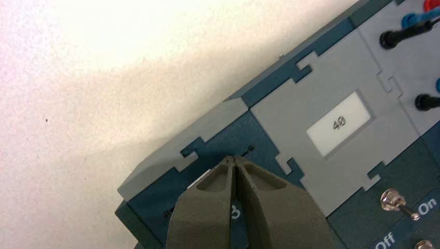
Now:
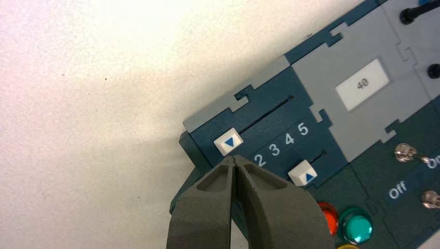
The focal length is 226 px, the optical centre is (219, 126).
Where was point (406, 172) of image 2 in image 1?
[394, 222]
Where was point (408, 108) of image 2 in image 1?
[393, 147]
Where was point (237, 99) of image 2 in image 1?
[184, 155]
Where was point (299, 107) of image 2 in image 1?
[262, 158]
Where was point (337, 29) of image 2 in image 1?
[305, 61]
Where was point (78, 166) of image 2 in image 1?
[20, 222]
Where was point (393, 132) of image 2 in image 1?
[377, 177]
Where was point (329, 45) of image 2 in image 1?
[295, 81]
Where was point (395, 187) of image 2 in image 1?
[382, 240]
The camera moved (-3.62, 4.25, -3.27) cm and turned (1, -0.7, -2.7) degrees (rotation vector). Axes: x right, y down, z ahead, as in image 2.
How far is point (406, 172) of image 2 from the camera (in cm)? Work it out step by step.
Match in image 1: (394, 222)
Lens distortion: small
With the camera's turn undone = (394, 222) rotated by (-1, 0.7, 2.7) degrees = (395, 236)
Parallax in y = 236 - 172 = 64 px
Pixels from centre = 236 - 126 = 110 px
Depth = (focal length × move down - pixels from centre × move ahead) / parallax = (226 × 4.25 - 110 × (-3.27)) / 64 = (960.5 - (-359.7)) / 64 = 1320.2 / 64 = 20.6 cm
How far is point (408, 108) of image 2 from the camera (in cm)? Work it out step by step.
Match in image 1: (393, 147)
Lens distortion: small
With the camera's turn undone = (393, 147) rotated by (-1, 0.7, 2.7) degrees = (397, 160)
Parallax in y = 160 - 108 = 52 px
Pixels from centre = 160 - 126 = 34 px
Depth = (focal length × move down - pixels from centre × move ahead) / parallax = (226 × 4.25 - 34 × (-3.27)) / 52 = (960.5 - (-111.18)) / 52 = 1071.68 / 52 = 20.6 cm
